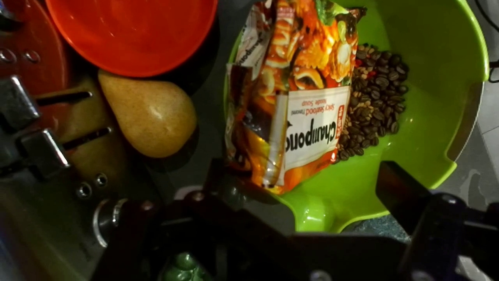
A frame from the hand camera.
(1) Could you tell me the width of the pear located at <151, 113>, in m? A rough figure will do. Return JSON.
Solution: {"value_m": 0.07}
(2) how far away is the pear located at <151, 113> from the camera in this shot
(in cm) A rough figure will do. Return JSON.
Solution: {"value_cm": 24}
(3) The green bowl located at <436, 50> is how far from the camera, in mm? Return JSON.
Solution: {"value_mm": 232}
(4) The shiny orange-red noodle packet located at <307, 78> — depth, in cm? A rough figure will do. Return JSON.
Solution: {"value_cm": 18}
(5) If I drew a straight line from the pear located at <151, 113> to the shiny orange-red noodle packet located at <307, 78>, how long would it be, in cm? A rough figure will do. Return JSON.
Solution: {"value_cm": 14}
